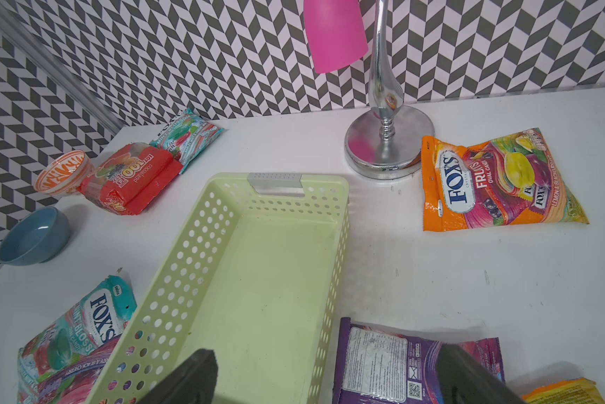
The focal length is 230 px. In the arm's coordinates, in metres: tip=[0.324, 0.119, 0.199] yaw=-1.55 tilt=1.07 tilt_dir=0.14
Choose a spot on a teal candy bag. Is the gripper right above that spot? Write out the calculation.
Teal candy bag: pixel (96, 319)
Spot straight below the gripper: (356, 378)
Gap right in the picture ≈ -0.378 m
Gap up in the picture ≈ 0.070 m
Picture right, in the arm's axes = (cos(yaw), sin(yaw)) = (cos(-1.55), sin(-1.55)) = (0.021, -1.000)
Picture up, in the arm's axes = (-sin(yaw), cos(yaw)) = (1.000, 0.021)
Move = gap right * picture right + gap up * picture up = -0.378 * (0.021, -1.000) + 0.070 * (1.000, 0.021) = (0.062, 0.379) m
Target = tip + move = (0.324, 0.119) + (0.062, 0.379) = (0.386, 0.498) m
Length of the move = sqrt(0.062^2 + 0.379^2) = 0.384 m
Lined up (within 0.02 m)? 0.384 >= 0.02, so no
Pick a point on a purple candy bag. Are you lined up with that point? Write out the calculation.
Purple candy bag: pixel (386, 383)
Spot straight below the gripper: (356, 378)
Gap right in the picture ≈ 0.029 m
Gap up in the picture ≈ -0.005 m
Picture right, in the arm's axes = (cos(yaw), sin(yaw)) = (cos(-1.55), sin(-1.55)) = (0.021, -1.000)
Picture up, in the arm's axes = (-sin(yaw), cos(yaw)) = (1.000, 0.021)
Move = gap right * picture right + gap up * picture up = 0.029 * (0.021, -1.000) + (-0.005) * (1.000, 0.021) = (-0.004, -0.029) m
Target = tip + move = (0.324, 0.119) + (-0.004, -0.029) = (0.320, 0.090) m
Length of the move = sqrt((-0.004)^2 + (-0.029)^2) = 0.029 m
Lined up (within 0.02 m)? 0.029 >= 0.02, so no
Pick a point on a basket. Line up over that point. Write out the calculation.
Basket: pixel (242, 296)
Spot straight below the gripper: (356, 378)
Gap right in the picture ≈ -0.147 m
Gap up in the picture ≈ 0.090 m
Picture right, in the arm's axes = (cos(yaw), sin(yaw)) = (cos(-1.55), sin(-1.55)) = (0.021, -1.000)
Picture up, in the arm's axes = (-sin(yaw), cos(yaw)) = (1.000, 0.021)
Move = gap right * picture right + gap up * picture up = -0.147 * (0.021, -1.000) + 0.090 * (1.000, 0.021) = (0.087, 0.149) m
Target = tip + move = (0.324, 0.119) + (0.087, 0.149) = (0.411, 0.268) m
Length of the move = sqrt(0.087^2 + 0.149^2) = 0.173 m
Already lined up (within 0.02 m)? 0.173 >= 0.02, so no
